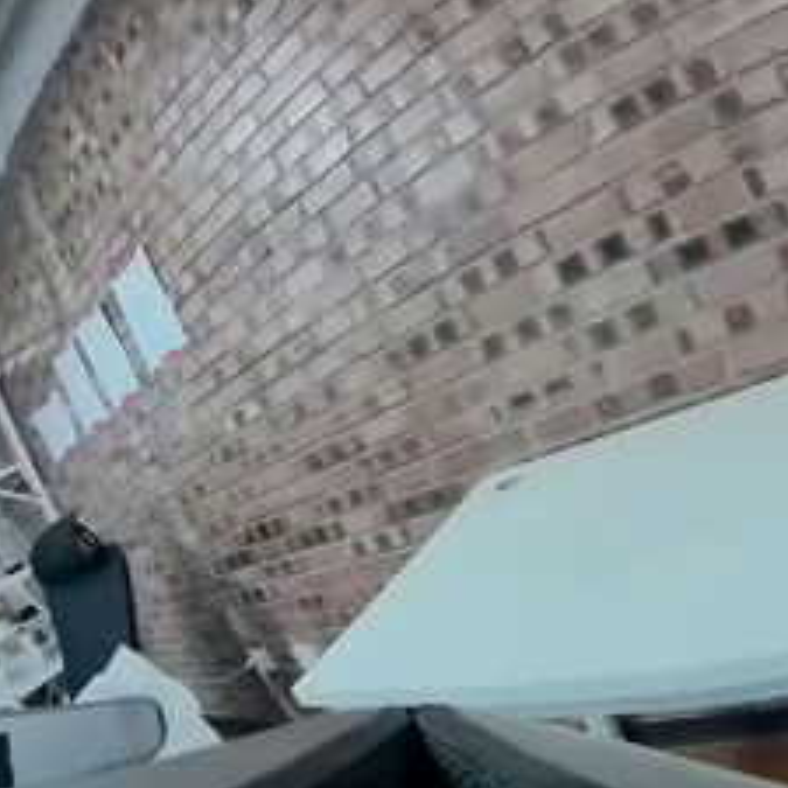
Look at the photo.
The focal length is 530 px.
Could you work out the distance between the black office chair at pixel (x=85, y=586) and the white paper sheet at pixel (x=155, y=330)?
73.7 cm
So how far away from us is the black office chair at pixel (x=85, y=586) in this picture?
131.2 cm
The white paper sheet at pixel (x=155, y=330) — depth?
137.9 cm
